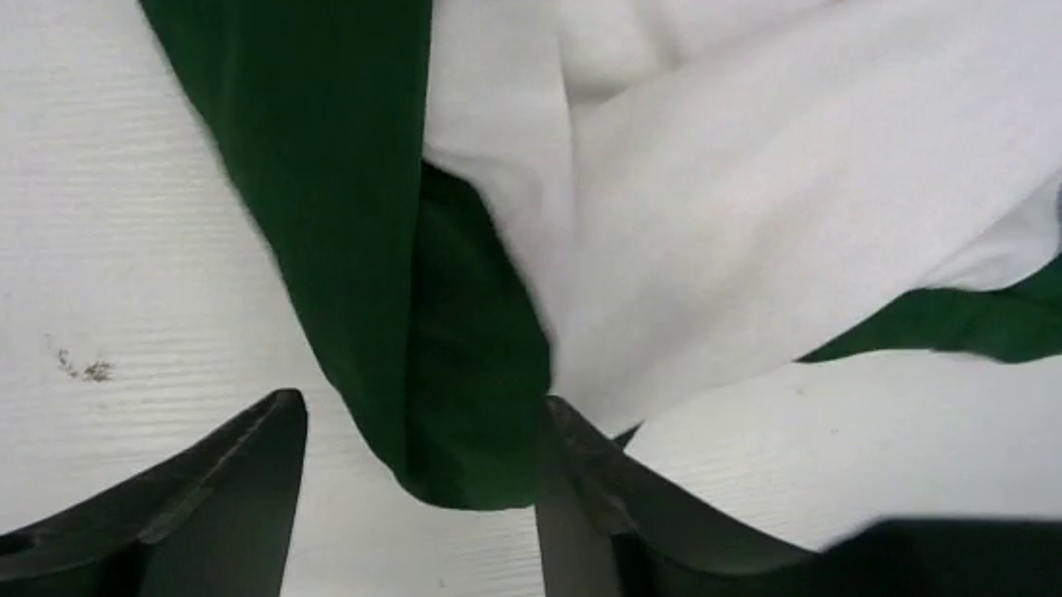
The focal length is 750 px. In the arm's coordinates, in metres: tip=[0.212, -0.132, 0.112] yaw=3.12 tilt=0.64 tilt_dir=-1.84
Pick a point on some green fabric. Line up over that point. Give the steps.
Green fabric: at (365, 223)
Spot straight below the gripper: (386, 335)
Offset right in the image ≈ -0.006 m
Offset up in the image ≈ 0.030 m
Image right, in the arm's axes = (cos(yaw), sin(yaw)) = (cos(3.12), sin(3.12)) = (-1.000, 0.022)
Image up, in the arm's axes = (-sin(yaw), cos(yaw)) = (-0.022, -1.000)
Move = offset right × image right + offset up × image up = -0.006 × (-1.000, 0.022) + 0.030 × (-0.022, -1.000) = (0.005, -0.030) m
Goal = tip + move = (0.212, -0.132) + (0.005, -0.030) = (0.217, -0.162) m
Distance to move = √(0.005² + (-0.030)²) = 0.030 m
Lined up already (within 0.02 m)? 0.030 ≥ 0.02, so no
